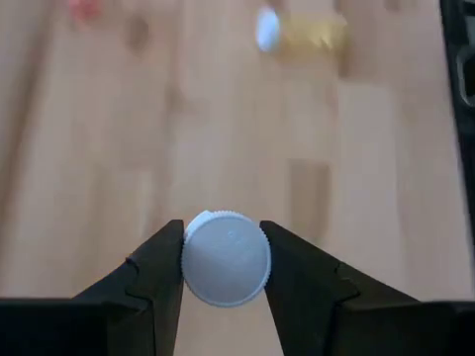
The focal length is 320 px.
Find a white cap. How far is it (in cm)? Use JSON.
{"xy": [226, 263], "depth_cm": 8.5}
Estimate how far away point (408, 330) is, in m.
0.044
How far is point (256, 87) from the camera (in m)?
0.238
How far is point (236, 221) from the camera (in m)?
0.086
